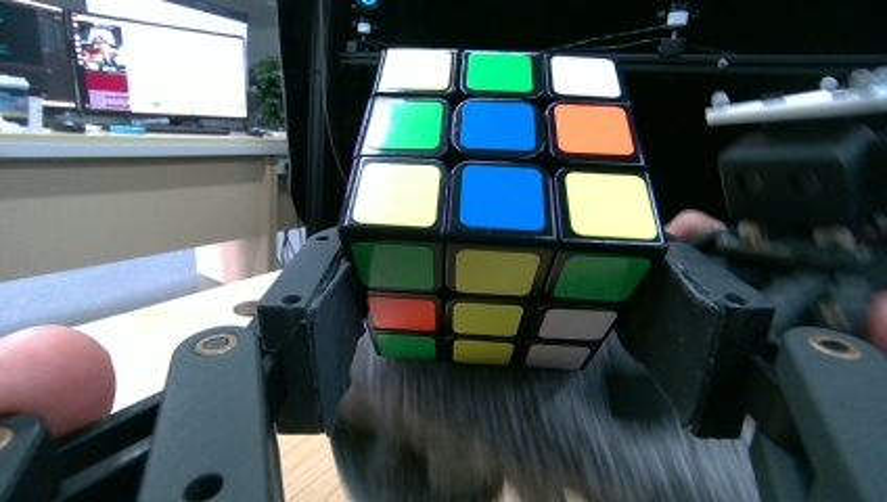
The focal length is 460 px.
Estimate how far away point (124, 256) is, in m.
1.50
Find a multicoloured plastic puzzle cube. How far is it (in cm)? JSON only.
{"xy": [503, 243], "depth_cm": 8.2}
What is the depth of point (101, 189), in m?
1.41
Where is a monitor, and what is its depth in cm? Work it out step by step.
Position in the image: (157, 70)
Edges: (152, 116), (161, 26)
Apparent size = sqrt((161 - 152)^2 + (116 - 26)^2) = 90 px
Physical size: about 36.4 cm
Distance from the camera = focal length * physical size / apparent size = 460 * 36.4 / 90 = 186.0 cm
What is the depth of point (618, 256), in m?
0.08
